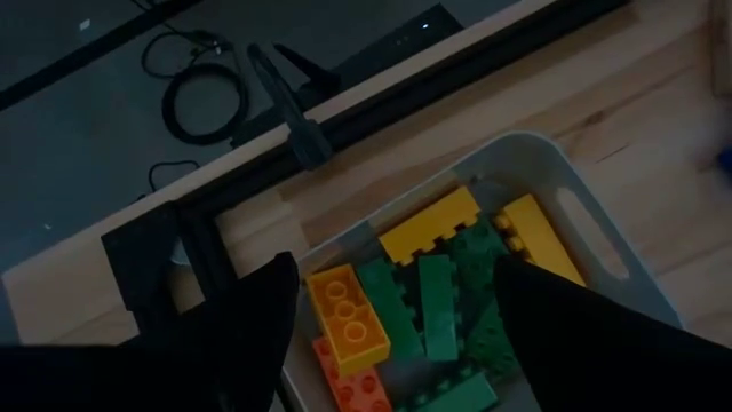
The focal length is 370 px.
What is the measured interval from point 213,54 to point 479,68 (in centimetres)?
125.2

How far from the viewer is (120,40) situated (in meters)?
1.32

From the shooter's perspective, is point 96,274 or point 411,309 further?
point 96,274

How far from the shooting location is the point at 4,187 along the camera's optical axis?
1306 mm

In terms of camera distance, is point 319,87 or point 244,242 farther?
point 319,87

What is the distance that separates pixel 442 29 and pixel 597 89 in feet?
1.48

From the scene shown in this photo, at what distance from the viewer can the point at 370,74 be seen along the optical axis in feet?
2.15

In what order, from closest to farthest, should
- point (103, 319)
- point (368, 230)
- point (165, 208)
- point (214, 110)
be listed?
1. point (368, 230)
2. point (165, 208)
3. point (103, 319)
4. point (214, 110)

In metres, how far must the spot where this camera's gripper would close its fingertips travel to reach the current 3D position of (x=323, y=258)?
0.13

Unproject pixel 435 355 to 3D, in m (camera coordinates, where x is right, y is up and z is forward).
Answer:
(0.040, -0.087, 0.221)

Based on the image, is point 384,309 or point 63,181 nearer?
point 384,309

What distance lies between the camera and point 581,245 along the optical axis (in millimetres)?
207

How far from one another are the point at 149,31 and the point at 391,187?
1.45 meters

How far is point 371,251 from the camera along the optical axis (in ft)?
0.80

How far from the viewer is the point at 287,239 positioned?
0.28m

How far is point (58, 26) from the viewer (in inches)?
53.38

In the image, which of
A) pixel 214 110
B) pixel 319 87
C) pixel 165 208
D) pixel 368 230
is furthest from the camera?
pixel 214 110

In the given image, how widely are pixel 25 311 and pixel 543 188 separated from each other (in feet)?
1.31

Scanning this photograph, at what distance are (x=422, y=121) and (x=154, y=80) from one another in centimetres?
133.1

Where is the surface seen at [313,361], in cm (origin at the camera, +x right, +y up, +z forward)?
(-3.6, -10.1, 24.6)

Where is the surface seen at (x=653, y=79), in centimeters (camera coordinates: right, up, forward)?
(20.3, 9.3, 26.1)

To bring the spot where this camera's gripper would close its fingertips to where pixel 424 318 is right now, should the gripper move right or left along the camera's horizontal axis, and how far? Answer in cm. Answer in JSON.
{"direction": "right", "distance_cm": 2.4}

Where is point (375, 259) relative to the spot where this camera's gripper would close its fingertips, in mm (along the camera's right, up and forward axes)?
(-6, -13, 129)

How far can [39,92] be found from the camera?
1336 mm

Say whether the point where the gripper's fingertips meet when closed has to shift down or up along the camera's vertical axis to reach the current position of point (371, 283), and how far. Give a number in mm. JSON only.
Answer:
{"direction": "down", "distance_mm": 27}

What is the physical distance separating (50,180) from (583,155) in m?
1.63

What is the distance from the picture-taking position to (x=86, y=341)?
0.29 meters
